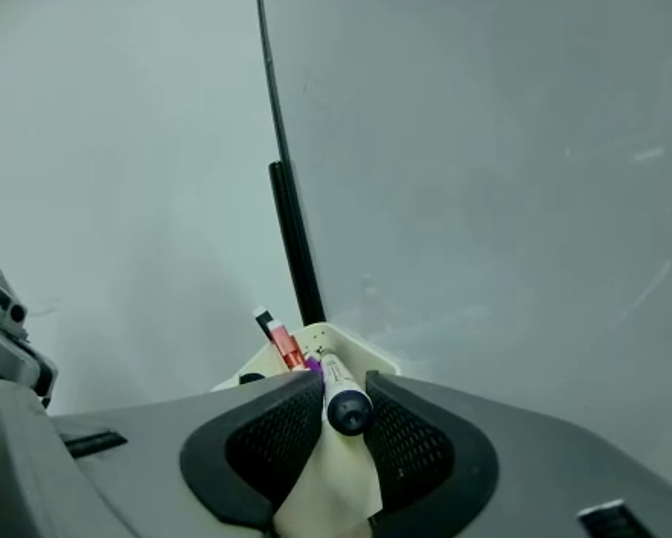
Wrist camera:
How far does the dark cap at x=348, y=413 lie from the point of view of this shot? 3.2 inches
How far into the scene is the red marker at x=285, y=345, counting from the camera? 7.1 inches
What's the distance to the white plastic marker holder at x=355, y=355 from the camera position? 6.5 inches
Estimate how far from the lens point x=375, y=182 is. 3.9 inches
Determine whether point x=159, y=299 or point x=348, y=107 is closer to the camera. Point x=348, y=107
Can you estimate how far point x=240, y=410 is from the red marker at x=285, y=345? 4.5 inches
Is the distance from the camera to point x=214, y=404 greater than the distance to point x=349, y=147? True or false? False
Checking: how far is the white plastic marker holder at x=355, y=355 from point x=185, y=165? 10.8 inches
